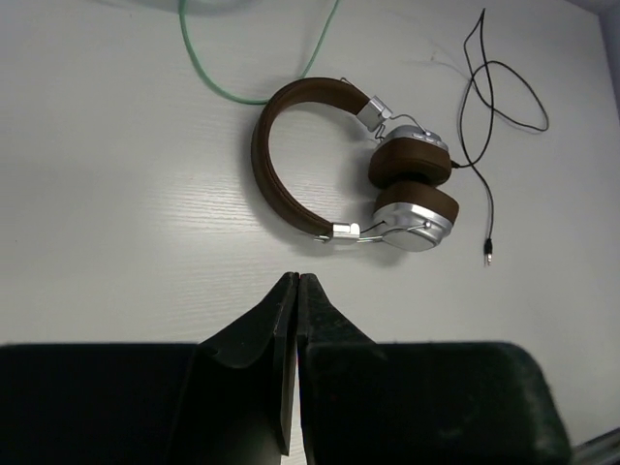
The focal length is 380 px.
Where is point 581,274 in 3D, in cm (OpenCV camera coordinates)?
(39.4, 5.4, 54.9)

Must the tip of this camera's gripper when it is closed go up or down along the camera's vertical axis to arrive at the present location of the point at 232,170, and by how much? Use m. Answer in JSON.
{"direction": "up", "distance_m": 0.076}

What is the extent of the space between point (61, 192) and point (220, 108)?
0.144 metres

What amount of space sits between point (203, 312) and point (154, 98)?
0.181 m

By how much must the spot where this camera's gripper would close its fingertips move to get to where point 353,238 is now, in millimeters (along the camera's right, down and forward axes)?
(42, -15, 196)

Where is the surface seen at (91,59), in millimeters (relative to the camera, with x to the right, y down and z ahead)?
(-174, -140, 295)

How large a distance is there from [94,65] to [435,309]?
15.39 inches

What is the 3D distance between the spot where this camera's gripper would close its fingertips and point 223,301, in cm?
18.0

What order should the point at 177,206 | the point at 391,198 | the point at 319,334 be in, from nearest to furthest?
1. the point at 319,334
2. the point at 177,206
3. the point at 391,198

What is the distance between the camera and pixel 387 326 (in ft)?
1.249

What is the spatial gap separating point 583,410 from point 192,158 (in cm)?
58.1

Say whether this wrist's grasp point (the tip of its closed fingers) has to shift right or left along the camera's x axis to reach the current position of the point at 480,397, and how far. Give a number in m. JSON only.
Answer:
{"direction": "right", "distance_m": 0.020}

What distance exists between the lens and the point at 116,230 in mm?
285

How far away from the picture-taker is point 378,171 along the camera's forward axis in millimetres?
377

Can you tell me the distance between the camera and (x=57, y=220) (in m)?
0.268

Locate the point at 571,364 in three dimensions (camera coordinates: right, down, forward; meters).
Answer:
(0.348, 0.171, 0.505)

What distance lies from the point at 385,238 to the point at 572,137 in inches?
17.19

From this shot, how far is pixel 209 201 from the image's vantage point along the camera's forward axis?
1.049 feet

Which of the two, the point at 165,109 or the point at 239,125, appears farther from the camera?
the point at 239,125

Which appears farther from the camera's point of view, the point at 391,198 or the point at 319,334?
the point at 391,198

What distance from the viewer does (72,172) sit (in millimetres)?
277

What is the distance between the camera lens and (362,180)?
39.6 centimetres

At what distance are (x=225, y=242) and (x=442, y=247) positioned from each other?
9.74 inches

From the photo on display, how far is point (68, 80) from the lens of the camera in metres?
0.285

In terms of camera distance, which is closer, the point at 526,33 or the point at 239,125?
the point at 239,125

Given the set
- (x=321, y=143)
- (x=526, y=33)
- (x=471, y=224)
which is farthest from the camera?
(x=526, y=33)

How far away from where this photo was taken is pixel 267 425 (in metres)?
0.065
